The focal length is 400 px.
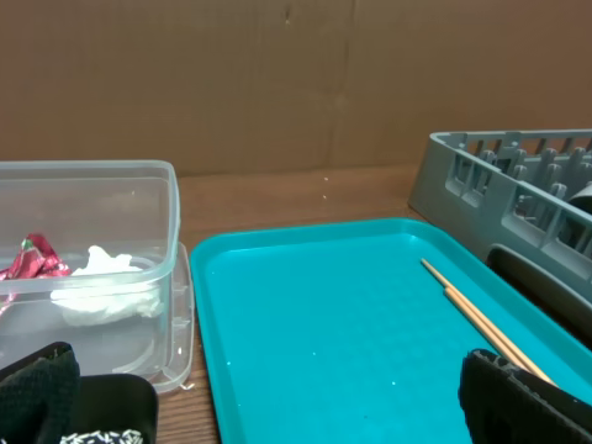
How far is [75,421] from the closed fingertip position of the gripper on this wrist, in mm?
215

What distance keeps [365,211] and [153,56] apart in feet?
1.155

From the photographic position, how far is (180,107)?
55.9cm

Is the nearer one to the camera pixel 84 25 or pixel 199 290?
pixel 199 290

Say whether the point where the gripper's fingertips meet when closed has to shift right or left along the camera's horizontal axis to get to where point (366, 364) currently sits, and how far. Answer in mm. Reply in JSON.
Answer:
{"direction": "right", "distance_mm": 63}

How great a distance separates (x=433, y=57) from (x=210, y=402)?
0.610 meters

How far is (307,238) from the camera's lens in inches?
18.41

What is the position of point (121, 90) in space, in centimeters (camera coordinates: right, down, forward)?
(-23.5, -17.7, 52.3)

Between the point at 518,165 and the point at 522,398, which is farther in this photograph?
the point at 518,165

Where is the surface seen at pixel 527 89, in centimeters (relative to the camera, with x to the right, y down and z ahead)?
(41.8, -24.1, 75.0)

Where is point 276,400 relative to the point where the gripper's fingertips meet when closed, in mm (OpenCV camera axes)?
(-7, 92, 188)

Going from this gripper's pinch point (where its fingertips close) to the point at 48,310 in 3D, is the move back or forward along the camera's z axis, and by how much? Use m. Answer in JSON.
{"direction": "forward", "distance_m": 0.148}

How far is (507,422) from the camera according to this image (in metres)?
0.082

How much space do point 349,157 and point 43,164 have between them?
1.552ft

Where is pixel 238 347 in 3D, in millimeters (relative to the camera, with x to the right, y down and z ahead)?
(-47, 101, 321)

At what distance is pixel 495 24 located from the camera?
2.170 feet

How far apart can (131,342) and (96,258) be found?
0.088 m

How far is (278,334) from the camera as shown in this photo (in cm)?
33.8

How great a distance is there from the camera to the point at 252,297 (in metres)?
0.375

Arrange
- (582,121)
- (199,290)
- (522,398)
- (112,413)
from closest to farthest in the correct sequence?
1. (522,398)
2. (112,413)
3. (199,290)
4. (582,121)

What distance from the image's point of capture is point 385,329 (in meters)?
0.357

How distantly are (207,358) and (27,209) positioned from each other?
229 mm

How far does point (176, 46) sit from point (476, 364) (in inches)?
21.26

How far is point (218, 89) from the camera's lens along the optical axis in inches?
22.26

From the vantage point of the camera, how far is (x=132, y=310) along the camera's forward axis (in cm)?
24.9

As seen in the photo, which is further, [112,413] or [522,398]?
[112,413]

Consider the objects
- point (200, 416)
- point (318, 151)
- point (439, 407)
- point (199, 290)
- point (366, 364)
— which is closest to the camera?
point (200, 416)
